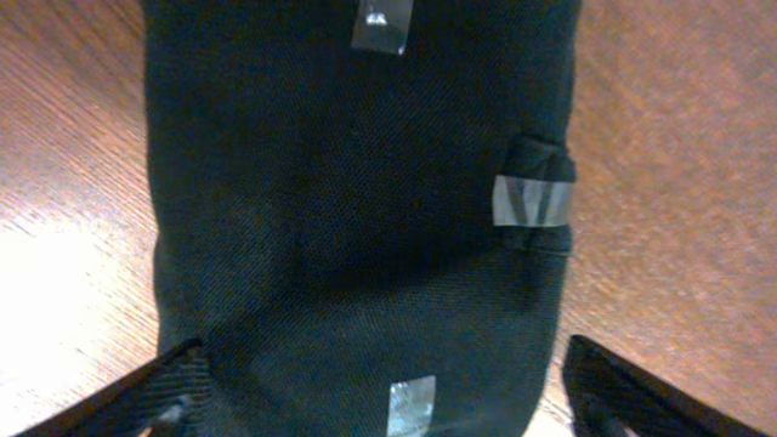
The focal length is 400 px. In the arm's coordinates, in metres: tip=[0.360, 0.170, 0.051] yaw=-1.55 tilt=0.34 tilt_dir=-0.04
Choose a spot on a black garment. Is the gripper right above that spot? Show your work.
Black garment: pixel (349, 284)
Going straight down, the gripper lands at: (386, 359)
Offset right in the picture ≈ -0.010 m
Offset up in the picture ≈ 0.019 m
Picture right, in the arm's axes = (cos(yaw), sin(yaw)) = (cos(-1.55), sin(-1.55)) = (0.021, -1.000)
Picture up, in the arm's axes = (-sin(yaw), cos(yaw)) = (1.000, 0.021)
Move = offset right * picture right + offset up * picture up = -0.010 * (0.021, -1.000) + 0.019 * (1.000, 0.021) = (0.019, 0.010) m
Target = tip + move = (0.360, 0.170) + (0.019, 0.010) = (0.379, 0.180) m
Length of the move = sqrt(0.019^2 + 0.010^2) = 0.021 m
Lined up (within 0.02 m)? 0.021 >= 0.02, so no
